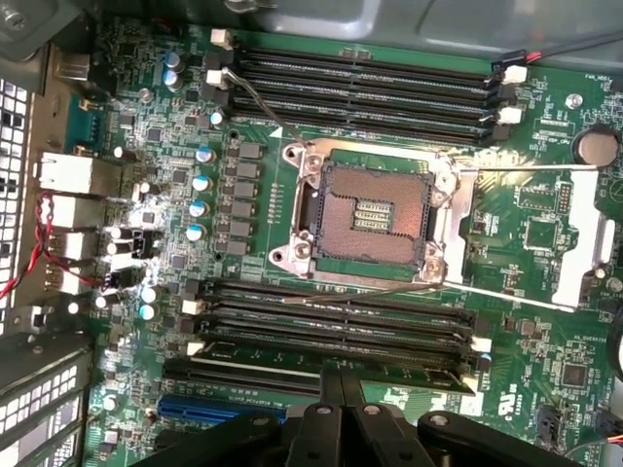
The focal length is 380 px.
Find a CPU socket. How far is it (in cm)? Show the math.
Location: (355, 213)
Edge pixels: (294, 206), (458, 226)
Size in the image = √((458 − 294)² + (226 − 206)²) = 165 px
Actual size ≈ 8.6 cm
Distance from the camera = focal length × actual size / size in the image = 380 × 8.6 / 165 = 19.8 cm
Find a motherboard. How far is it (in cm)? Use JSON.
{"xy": [440, 184], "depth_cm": 20.1}
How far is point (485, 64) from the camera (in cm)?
20.1
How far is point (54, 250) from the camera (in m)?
0.195
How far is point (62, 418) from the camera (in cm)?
19.4
